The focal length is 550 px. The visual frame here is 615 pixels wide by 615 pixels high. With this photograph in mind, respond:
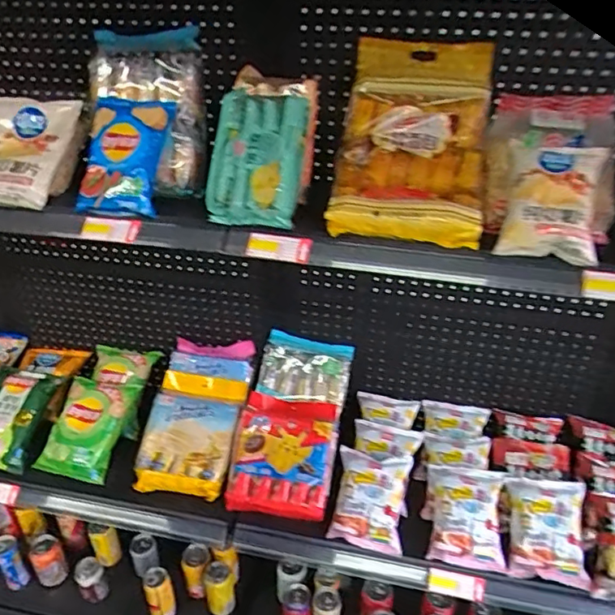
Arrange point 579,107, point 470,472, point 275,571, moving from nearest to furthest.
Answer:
1. point 579,107
2. point 470,472
3. point 275,571

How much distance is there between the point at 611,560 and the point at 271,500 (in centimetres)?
59.4

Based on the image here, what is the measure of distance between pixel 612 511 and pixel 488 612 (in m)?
0.337

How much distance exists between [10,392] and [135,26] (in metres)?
0.801

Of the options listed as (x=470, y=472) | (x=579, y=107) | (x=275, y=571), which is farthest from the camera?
(x=275, y=571)

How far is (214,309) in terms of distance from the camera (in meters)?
1.208

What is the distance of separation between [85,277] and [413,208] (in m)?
0.795

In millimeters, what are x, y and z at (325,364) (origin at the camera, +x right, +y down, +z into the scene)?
(39, 122, 1174)

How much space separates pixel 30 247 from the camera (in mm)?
1205

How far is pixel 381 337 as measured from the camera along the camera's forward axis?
1.162m

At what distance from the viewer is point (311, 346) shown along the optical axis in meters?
1.187

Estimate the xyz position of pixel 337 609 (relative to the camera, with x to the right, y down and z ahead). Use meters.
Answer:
(0.060, 0.607, 1.105)

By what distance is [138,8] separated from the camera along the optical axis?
91.0 centimetres

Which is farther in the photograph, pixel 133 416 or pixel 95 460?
pixel 133 416

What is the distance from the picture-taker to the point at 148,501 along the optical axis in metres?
1.086

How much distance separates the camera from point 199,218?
0.859m

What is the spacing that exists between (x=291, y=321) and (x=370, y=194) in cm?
43.2

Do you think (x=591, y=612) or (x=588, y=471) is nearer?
(x=591, y=612)

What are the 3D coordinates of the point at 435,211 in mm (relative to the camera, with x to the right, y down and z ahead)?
(177, -133, 762)

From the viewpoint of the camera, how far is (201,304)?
3.966 feet

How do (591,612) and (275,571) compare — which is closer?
(591,612)

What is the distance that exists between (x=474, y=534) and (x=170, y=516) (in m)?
0.567

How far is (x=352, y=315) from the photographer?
1.149 metres
